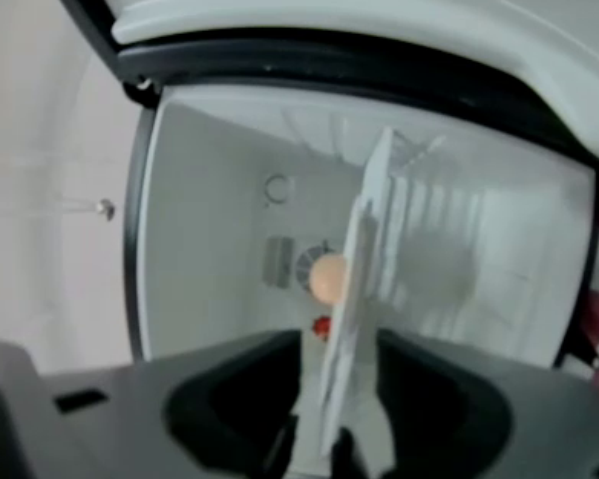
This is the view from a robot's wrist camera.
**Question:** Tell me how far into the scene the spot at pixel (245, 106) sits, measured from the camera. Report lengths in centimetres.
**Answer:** That's 17.0 centimetres.

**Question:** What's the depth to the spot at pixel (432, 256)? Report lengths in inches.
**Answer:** About 13.1 inches.

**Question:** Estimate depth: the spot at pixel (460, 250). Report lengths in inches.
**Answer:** 12.6 inches from the camera.

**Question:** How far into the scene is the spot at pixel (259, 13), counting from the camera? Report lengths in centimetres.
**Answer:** Depth: 7.4 centimetres.

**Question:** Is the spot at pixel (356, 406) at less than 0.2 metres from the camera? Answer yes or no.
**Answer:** no

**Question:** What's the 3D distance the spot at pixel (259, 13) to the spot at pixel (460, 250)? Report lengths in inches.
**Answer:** The distance is about 15.4 inches.

